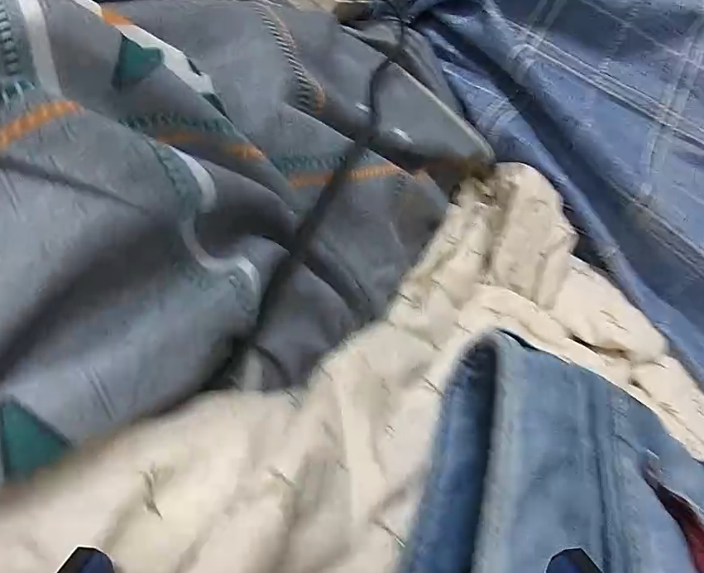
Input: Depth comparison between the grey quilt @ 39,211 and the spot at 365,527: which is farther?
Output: the spot at 365,527
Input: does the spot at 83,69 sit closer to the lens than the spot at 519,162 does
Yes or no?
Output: yes
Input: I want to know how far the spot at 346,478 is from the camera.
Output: 0.169 m
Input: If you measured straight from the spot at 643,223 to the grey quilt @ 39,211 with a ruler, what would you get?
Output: 0.446 m
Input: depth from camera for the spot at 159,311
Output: 0.137 m
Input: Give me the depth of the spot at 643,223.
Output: 0.401 m
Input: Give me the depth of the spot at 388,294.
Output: 0.282 m
